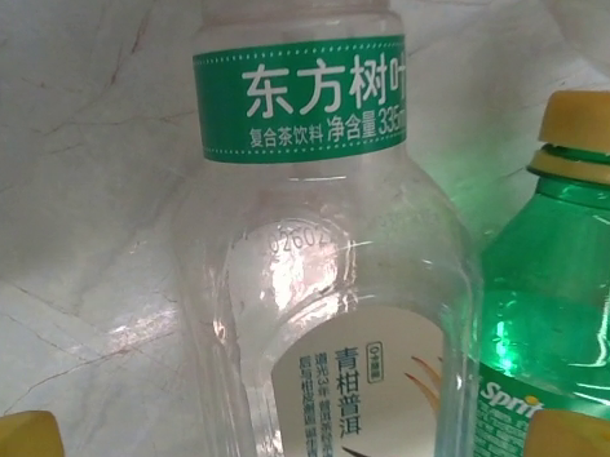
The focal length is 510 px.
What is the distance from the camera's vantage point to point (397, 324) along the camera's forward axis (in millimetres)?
87

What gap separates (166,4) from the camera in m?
0.114

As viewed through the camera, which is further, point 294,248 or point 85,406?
point 85,406

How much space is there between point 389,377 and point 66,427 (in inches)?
3.89

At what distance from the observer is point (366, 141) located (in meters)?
0.087

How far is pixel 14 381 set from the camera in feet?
0.422

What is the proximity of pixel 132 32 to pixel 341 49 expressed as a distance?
5.7 centimetres

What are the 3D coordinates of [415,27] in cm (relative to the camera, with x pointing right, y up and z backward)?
(2.8, 5.2, -13.3)

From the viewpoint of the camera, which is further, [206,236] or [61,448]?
[206,236]

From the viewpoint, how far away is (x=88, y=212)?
0.122m

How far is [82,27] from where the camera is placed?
11.0 centimetres

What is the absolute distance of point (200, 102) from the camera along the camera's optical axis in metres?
0.093

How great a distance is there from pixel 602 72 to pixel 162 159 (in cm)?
13.1

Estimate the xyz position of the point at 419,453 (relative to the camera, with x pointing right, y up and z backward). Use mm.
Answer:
(22, -44, -97)

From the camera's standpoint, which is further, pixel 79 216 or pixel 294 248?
pixel 79 216

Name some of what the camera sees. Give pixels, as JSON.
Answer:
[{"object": "clear tea bottle", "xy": [310, 322]}]

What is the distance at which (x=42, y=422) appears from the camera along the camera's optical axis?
8.4cm
